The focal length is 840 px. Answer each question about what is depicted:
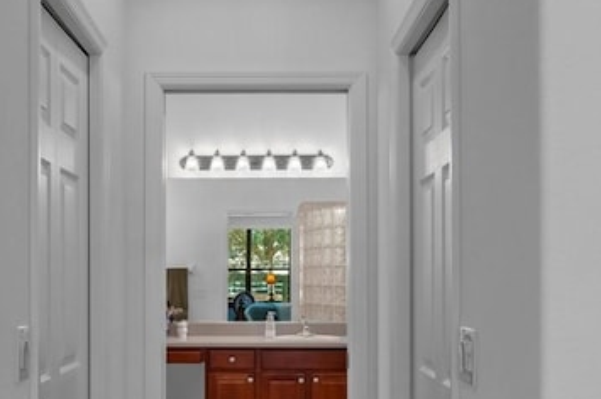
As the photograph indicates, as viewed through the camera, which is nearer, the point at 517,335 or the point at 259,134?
the point at 517,335

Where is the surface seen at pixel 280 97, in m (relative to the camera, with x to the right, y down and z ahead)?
(-0.16, -0.76, 6.32)

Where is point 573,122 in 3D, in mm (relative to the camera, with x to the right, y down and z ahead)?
(419, -117, 1330)

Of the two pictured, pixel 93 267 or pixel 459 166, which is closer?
pixel 459 166

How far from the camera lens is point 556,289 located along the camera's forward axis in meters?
1.31

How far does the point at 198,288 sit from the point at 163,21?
3.24 metres

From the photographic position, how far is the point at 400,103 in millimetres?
2821

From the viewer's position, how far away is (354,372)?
3153mm

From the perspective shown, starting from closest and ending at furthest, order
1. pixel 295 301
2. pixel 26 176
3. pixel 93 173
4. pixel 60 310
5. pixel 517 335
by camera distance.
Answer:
pixel 517 335 < pixel 26 176 < pixel 60 310 < pixel 93 173 < pixel 295 301

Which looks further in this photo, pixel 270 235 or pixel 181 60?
pixel 270 235

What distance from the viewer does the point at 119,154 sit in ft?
9.97

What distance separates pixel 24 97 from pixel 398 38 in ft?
4.25

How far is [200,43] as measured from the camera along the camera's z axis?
3210 millimetres

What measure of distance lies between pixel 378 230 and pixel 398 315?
421 millimetres

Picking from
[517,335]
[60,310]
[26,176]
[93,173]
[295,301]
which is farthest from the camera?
[295,301]

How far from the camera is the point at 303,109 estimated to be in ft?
21.0

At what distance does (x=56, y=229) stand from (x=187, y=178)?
13.2 ft

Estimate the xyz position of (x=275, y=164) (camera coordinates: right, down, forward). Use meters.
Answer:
(-0.19, -0.26, 6.35)

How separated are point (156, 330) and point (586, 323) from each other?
208 centimetres

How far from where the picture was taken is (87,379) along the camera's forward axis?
2.70 m

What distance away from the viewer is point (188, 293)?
6153mm

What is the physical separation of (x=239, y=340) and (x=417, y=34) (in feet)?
11.8

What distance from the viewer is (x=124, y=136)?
10.2 feet
